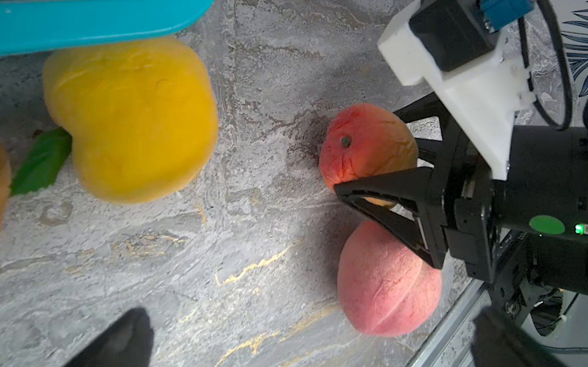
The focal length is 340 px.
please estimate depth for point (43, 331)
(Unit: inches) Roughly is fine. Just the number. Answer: 8
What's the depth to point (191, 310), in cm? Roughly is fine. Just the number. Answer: 23
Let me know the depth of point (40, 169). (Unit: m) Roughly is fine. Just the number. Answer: 0.14
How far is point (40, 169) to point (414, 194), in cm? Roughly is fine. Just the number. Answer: 18
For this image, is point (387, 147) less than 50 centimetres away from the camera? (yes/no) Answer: Yes
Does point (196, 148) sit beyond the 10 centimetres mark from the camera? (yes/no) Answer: Yes
